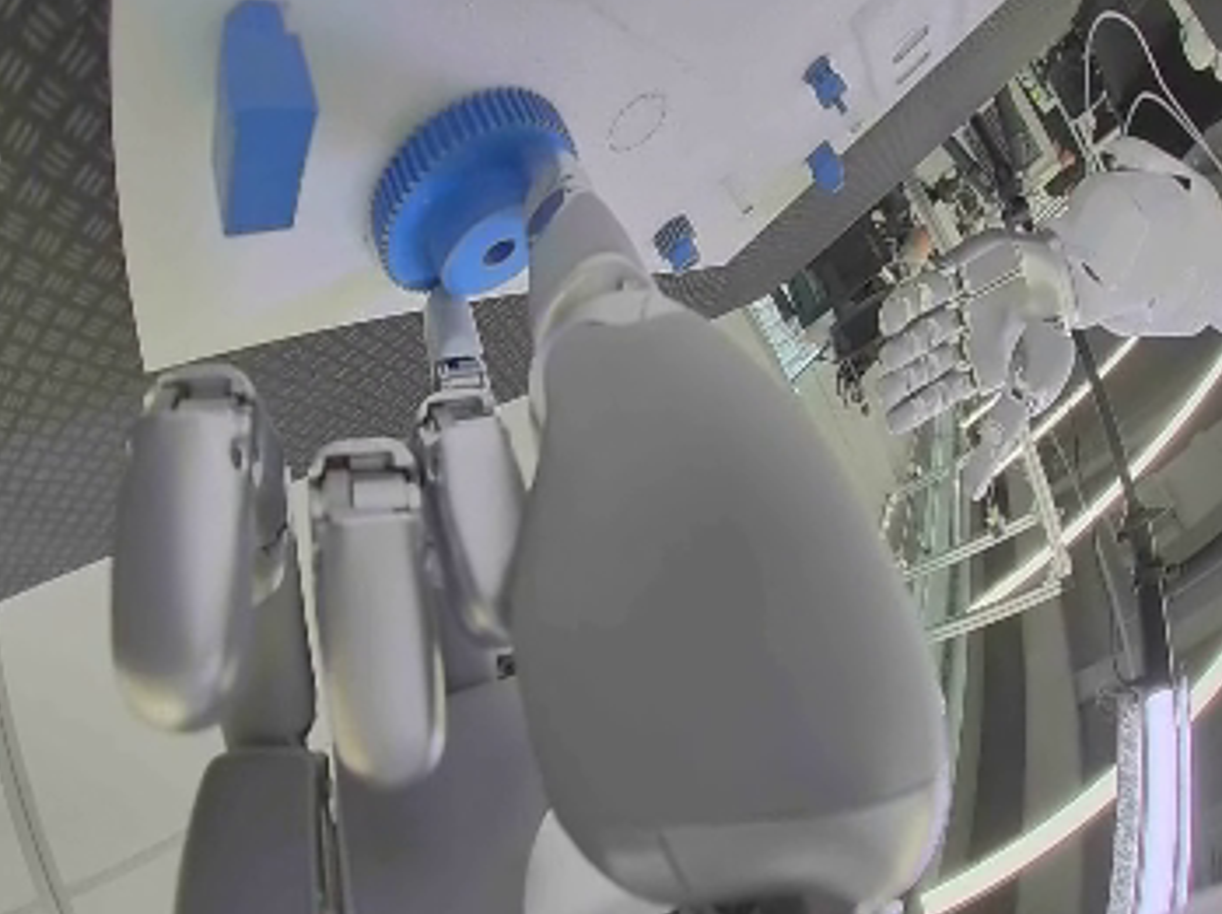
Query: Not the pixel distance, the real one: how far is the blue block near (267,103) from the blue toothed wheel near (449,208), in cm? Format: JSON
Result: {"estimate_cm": 6.0}
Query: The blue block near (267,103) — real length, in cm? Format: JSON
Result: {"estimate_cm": 3.1}
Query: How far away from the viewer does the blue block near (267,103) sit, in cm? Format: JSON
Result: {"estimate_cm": 5.1}
